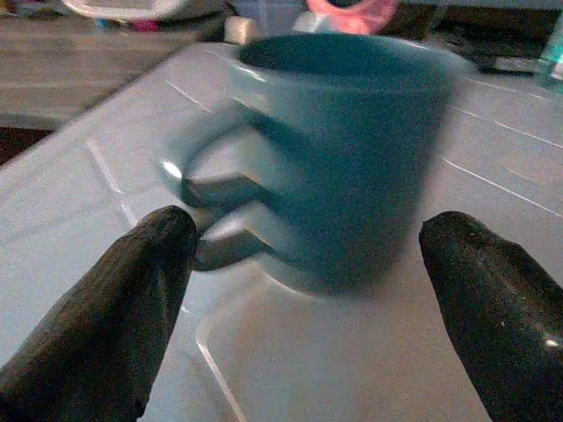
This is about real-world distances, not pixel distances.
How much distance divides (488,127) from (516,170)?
0.083 meters

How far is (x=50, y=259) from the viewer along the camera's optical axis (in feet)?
0.543

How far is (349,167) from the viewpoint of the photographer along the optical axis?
10.7cm

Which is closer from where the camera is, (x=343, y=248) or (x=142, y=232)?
(x=142, y=232)

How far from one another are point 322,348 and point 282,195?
0.184 feet

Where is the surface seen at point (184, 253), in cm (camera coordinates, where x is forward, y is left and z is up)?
(8.4, 2.3, -1.1)

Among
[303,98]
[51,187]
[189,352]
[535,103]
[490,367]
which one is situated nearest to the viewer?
[490,367]

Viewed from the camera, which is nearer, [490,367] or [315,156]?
[490,367]

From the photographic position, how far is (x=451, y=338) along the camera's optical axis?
0.283 ft

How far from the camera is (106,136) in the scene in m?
0.295

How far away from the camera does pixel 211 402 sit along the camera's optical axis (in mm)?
110

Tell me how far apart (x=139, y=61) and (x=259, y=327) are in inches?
19.04

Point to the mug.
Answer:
[344, 149]

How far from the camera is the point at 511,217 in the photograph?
196 mm

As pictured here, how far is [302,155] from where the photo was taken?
0.105 meters

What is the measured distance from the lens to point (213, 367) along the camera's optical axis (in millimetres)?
120

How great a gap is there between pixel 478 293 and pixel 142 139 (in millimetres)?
275

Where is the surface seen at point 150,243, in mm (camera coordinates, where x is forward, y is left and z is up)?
(74, 27, -8)
